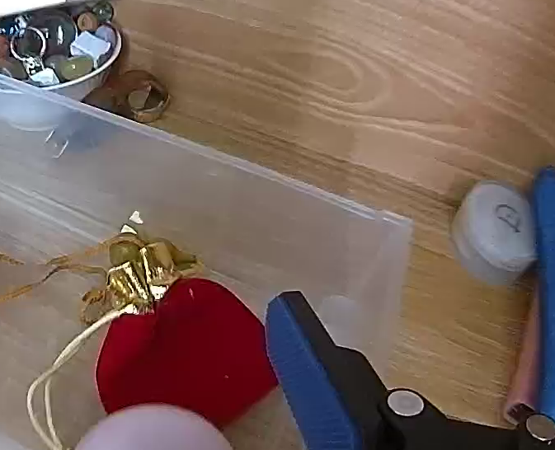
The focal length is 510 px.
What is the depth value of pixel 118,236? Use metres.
About 0.247 metres
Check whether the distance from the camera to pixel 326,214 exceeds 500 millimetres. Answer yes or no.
No
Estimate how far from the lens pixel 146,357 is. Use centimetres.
About 19.7 centimetres
